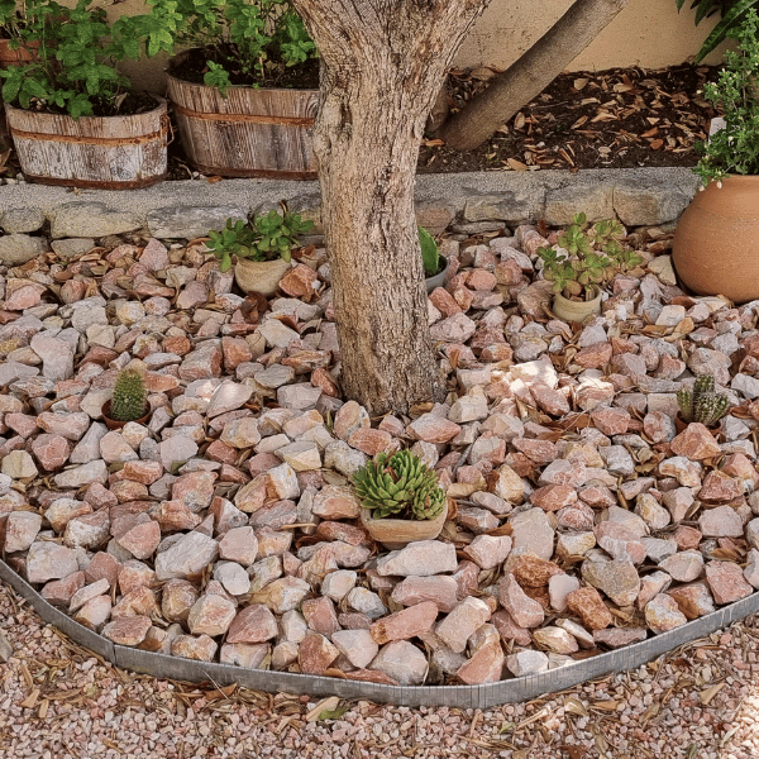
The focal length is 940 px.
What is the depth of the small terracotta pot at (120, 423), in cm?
321.1
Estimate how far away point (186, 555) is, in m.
2.688
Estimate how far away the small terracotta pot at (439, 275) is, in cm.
379.1
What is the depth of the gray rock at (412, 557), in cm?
264.5
